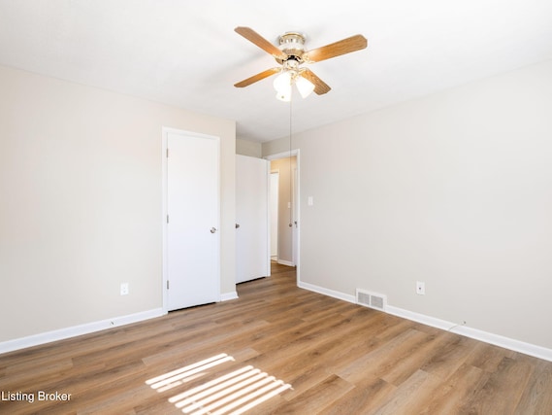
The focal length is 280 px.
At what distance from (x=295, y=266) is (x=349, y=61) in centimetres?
414

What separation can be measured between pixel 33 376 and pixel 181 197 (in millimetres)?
1996

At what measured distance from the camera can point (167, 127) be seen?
10.6 feet

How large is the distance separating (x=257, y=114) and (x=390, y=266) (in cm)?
246

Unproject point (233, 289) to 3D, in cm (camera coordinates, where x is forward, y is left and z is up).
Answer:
(382, 59, -112)

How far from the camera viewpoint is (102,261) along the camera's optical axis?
9.15ft

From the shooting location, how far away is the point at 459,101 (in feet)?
8.90

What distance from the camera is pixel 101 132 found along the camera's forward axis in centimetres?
278

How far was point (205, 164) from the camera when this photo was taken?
3520 mm

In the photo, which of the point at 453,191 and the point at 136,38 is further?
the point at 453,191

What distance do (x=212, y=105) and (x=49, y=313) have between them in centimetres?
263

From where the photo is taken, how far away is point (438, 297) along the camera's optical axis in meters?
2.87

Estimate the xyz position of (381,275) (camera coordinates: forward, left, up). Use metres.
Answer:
(3.34, -1.26, -0.81)

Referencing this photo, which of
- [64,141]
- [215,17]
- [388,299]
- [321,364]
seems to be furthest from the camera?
[388,299]

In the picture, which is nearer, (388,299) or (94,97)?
(94,97)

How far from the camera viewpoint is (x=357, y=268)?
3.58 m

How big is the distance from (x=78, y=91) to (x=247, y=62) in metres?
1.72

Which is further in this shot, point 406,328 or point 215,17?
point 406,328

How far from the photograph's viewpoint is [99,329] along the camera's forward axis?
2.74 meters

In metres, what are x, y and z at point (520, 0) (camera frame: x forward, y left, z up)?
(1.61, -1.40, 1.19)

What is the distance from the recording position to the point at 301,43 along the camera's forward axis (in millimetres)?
1929

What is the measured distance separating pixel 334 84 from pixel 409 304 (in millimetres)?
2465

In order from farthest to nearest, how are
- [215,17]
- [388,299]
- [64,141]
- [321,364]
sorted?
[388,299], [64,141], [321,364], [215,17]
